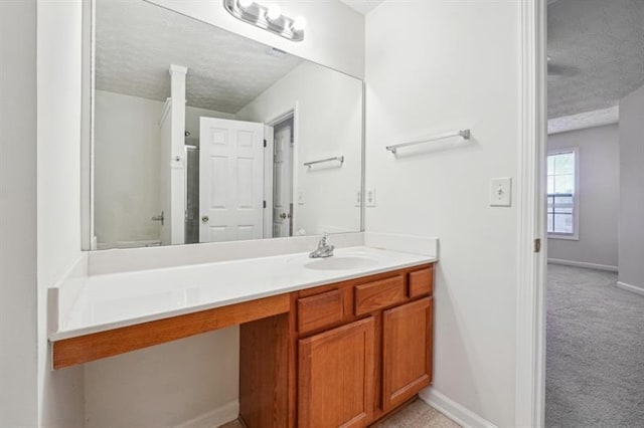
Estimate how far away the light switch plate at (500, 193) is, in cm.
137.5
